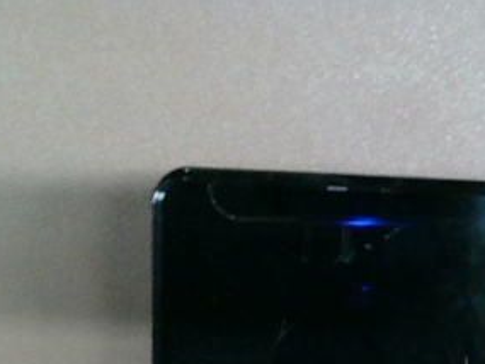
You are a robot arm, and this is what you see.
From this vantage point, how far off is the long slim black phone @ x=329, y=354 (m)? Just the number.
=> 0.123
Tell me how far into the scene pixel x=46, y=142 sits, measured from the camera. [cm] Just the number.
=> 14.9
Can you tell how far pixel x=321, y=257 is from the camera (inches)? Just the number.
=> 4.9
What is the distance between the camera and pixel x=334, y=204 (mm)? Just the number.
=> 123
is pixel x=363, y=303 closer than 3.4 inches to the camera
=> No
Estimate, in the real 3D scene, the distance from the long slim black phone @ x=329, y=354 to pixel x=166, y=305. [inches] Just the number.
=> 1.3
